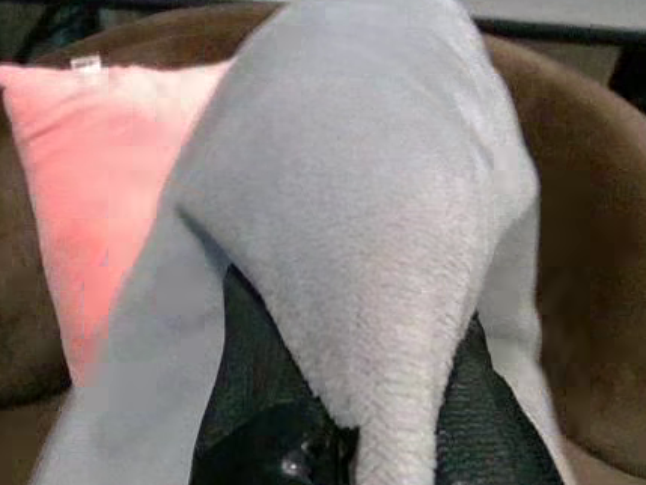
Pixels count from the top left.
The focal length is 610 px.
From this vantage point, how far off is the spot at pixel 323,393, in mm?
59 mm.
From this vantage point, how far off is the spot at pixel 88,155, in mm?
553 mm.
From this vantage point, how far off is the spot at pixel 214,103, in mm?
115 mm.
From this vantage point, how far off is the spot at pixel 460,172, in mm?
73 mm.
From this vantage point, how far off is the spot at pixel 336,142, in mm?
74 mm.
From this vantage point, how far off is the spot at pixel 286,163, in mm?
76 mm.
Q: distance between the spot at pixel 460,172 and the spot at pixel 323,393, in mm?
31 mm.
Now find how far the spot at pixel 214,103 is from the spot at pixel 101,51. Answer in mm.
664 mm.
